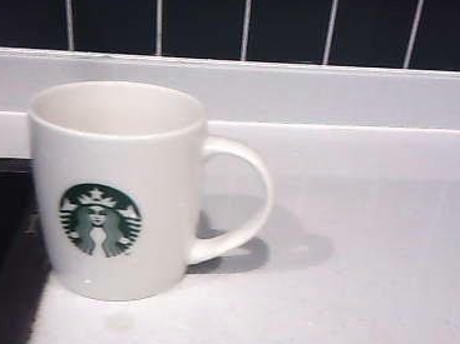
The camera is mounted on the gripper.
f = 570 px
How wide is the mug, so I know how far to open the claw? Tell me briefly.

The mug: about 0.113 m.

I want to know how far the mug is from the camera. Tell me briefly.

I'd estimate 0.257 m.

